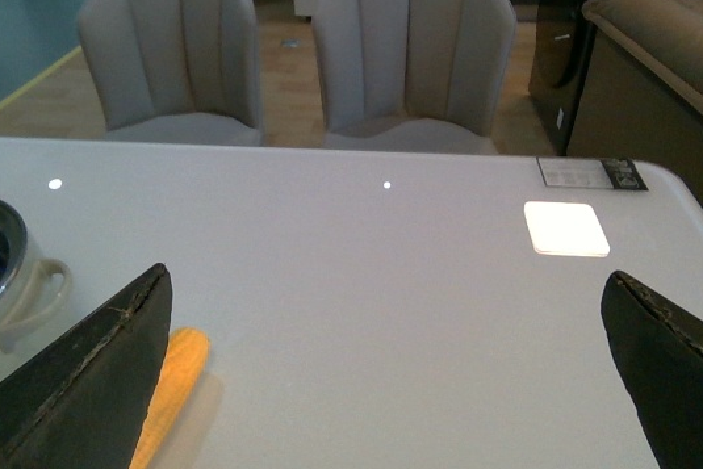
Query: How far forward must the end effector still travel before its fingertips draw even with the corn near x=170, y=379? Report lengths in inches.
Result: 8.1 in
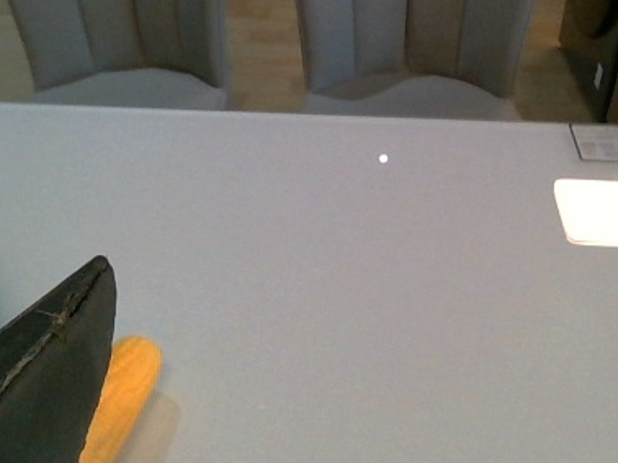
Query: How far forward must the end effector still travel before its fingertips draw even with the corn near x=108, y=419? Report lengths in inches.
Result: 7.6 in
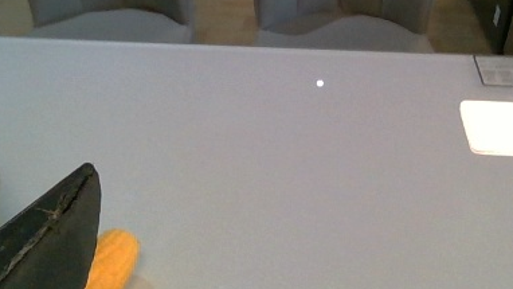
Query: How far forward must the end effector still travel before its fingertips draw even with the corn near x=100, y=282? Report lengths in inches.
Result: 8.0 in
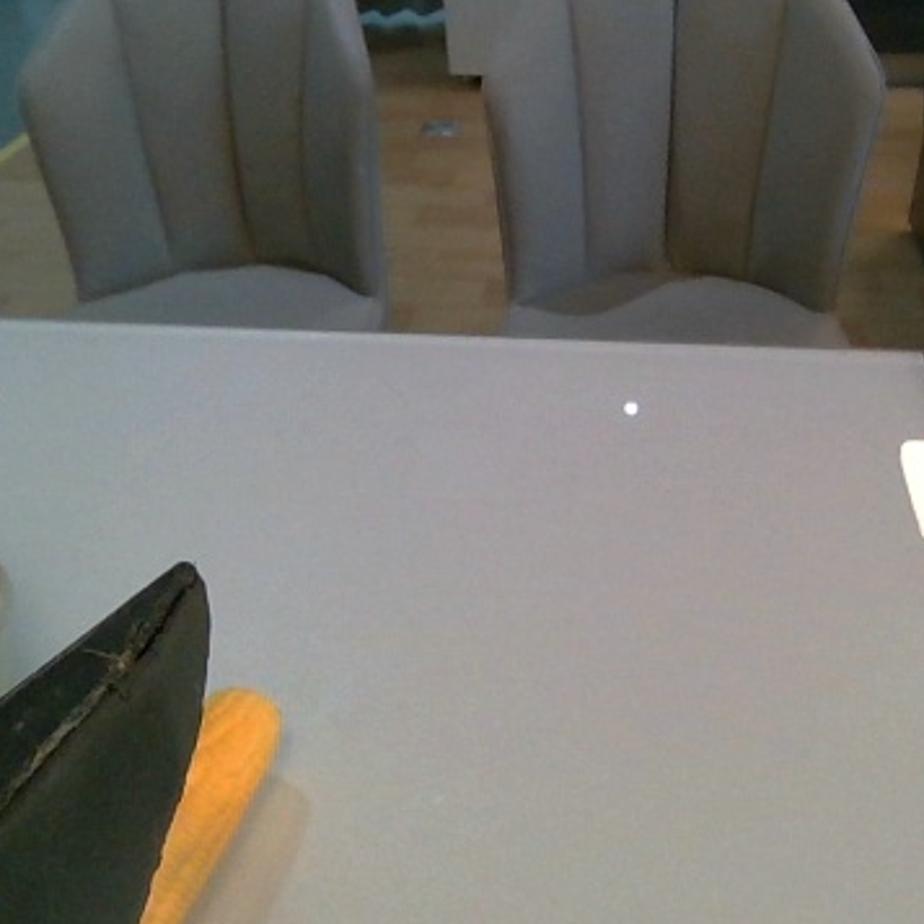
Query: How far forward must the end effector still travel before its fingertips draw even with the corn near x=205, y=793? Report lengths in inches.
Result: 8.1 in
